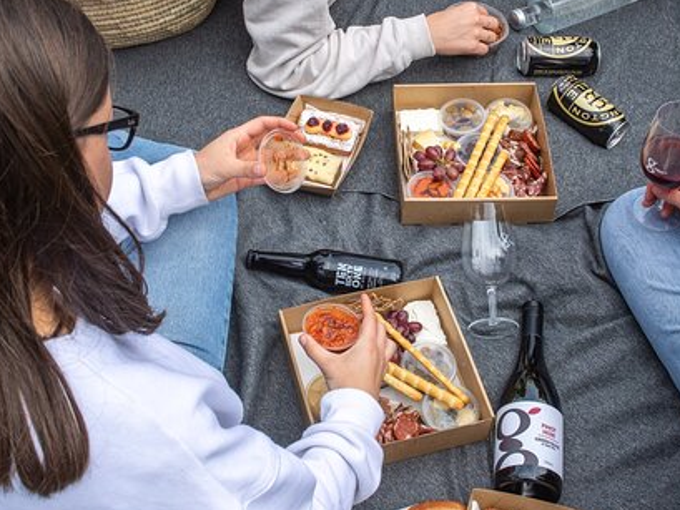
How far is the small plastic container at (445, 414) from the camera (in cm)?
186.6
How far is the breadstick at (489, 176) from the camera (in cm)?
220.5
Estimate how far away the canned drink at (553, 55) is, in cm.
257.0
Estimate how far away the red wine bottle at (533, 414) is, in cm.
178.5
